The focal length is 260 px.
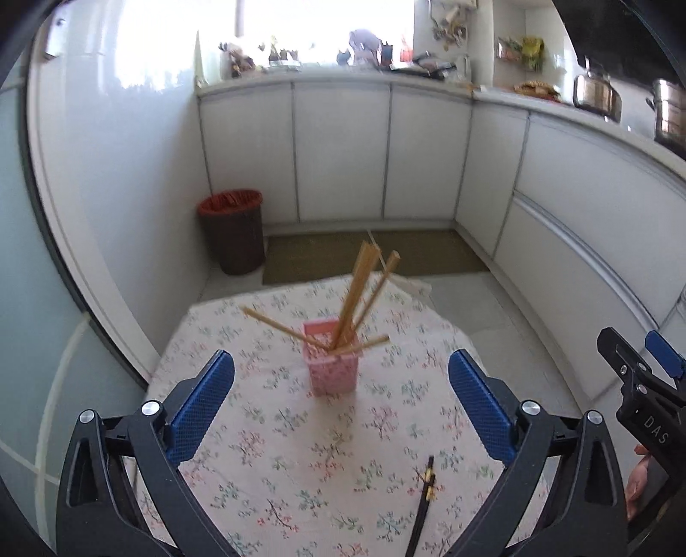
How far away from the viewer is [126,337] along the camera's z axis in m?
0.338

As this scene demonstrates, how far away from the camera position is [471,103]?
916 millimetres

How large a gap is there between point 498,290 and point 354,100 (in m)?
0.999

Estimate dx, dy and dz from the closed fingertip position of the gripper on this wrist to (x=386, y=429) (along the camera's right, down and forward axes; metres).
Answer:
(0.064, 0.188, 0.214)

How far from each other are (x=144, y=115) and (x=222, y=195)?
1.827ft

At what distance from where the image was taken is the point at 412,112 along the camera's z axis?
0.949m

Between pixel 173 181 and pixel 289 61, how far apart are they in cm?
110.2

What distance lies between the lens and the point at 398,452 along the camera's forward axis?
12.39 inches

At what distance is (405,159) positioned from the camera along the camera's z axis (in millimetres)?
1090

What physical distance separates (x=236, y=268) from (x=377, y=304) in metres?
0.710

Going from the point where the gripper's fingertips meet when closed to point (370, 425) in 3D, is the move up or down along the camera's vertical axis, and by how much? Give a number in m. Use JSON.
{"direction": "down", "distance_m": 0.182}

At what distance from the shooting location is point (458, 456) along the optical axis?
29.9 centimetres

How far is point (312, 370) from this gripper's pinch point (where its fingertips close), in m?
0.234

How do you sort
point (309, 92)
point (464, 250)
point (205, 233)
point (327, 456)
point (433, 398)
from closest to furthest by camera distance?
point (327, 456) → point (433, 398) → point (309, 92) → point (205, 233) → point (464, 250)

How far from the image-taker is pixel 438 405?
1.217ft

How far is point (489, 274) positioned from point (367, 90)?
0.968m

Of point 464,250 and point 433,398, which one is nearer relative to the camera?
point 433,398

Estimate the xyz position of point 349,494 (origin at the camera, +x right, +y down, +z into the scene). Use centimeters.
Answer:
(0.8, 28.4, 26.5)

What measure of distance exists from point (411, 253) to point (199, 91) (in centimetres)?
119.2

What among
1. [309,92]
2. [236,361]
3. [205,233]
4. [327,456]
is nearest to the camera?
[327,456]

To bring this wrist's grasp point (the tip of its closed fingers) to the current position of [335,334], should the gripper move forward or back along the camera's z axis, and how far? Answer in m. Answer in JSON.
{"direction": "forward", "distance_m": 0.249}

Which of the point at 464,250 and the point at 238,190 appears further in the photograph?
the point at 464,250

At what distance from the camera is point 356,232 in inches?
51.98

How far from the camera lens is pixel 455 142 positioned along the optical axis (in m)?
1.047

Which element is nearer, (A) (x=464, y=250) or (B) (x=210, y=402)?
(B) (x=210, y=402)

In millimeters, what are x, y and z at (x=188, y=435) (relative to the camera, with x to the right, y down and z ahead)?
(-52, 52, 66)

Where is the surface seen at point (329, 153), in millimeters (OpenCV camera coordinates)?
(-60, -542, 1040)
